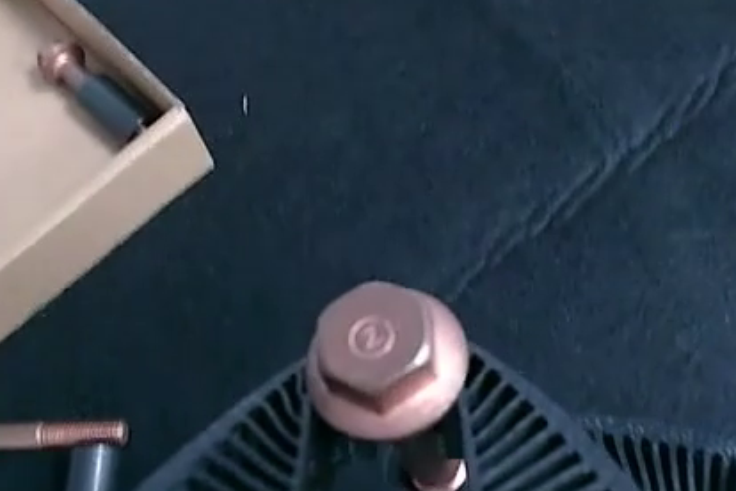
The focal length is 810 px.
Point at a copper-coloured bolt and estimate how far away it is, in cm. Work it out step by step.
Pixel: (388, 353)
Edges: (309, 386), (460, 391)
Span in pixels = √((460 - 309)² + (391 - 386)²) = 151 px
Physical span ≈ 2.1 cm
Distance = focal length · physical span / span in pixels = 810 · 2.1 / 151 = 11.3 cm
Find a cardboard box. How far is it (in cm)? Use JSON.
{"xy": [18, 196], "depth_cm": 30.7}
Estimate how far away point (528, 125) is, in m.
0.325
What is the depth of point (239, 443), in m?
0.101
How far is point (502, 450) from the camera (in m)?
0.100
